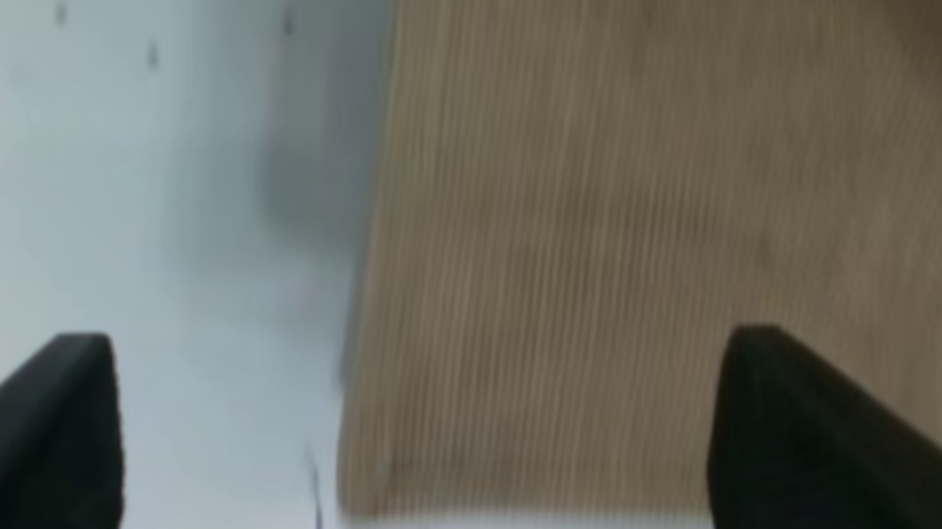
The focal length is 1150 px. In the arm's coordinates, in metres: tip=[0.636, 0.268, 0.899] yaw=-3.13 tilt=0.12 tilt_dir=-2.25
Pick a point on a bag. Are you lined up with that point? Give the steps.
Bag: pixel (663, 86)
Where the gripper would land: (344, 59)
Gap right in the image ≈ 0.067 m
Gap up in the image ≈ 0.000 m
Image right, in the arm's axes = (cos(yaw), sin(yaw)) = (cos(-3.13), sin(-3.13)) = (-1.000, -0.012)
Image up, in the arm's axes = (-sin(yaw), cos(yaw)) = (0.012, -1.000)
Move = gap right × image right + gap up × image up = 0.067 × (-1.000, -0.012) + 0.000 × (0.012, -1.000) = (-0.067, -0.001) m
Target = tip + move = (0.636, 0.268) + (-0.067, -0.001) = (0.569, 0.267) m
Distance to move = √((-0.067)² + (-0.001)²) = 0.067 m
Lined up (within 0.02 m)? 0.067 ≥ 0.02, so no
